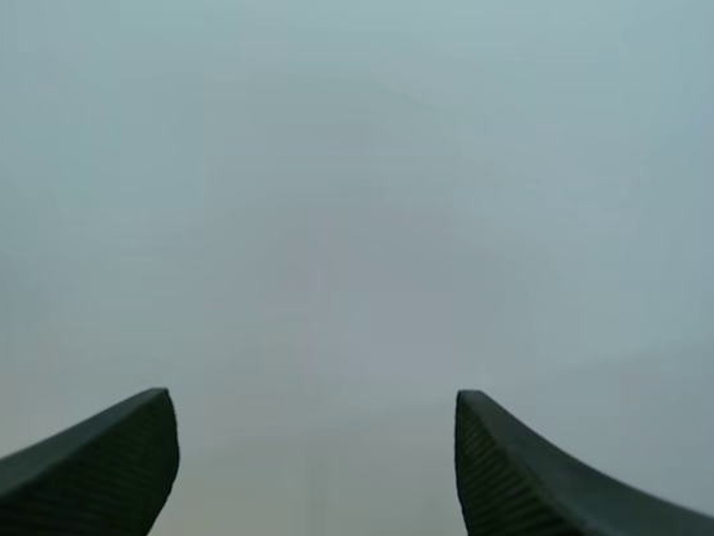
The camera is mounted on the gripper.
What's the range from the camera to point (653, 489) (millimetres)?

278 millimetres

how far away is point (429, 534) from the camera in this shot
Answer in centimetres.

35.9 centimetres

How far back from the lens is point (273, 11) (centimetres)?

22.4 centimetres

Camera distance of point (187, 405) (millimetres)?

379 millimetres

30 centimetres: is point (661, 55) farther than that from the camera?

no

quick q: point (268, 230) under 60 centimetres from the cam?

yes

